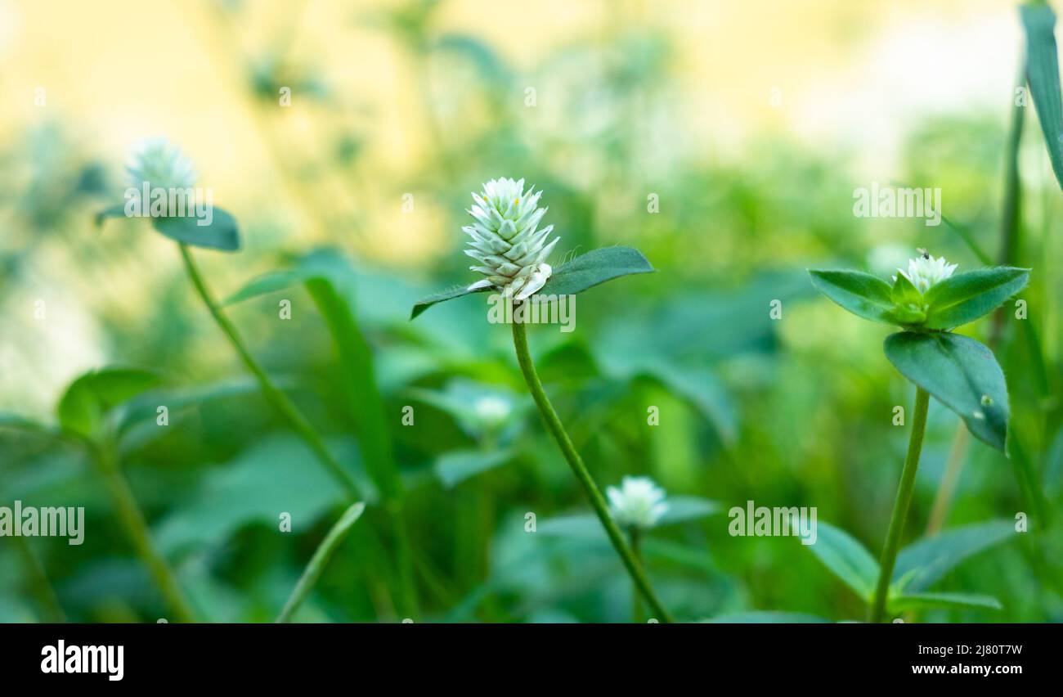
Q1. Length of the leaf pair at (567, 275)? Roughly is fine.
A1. I'd put the leaf pair at (567, 275) at 5 centimeters.

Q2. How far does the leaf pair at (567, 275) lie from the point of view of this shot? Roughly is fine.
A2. It's 28 centimeters away.

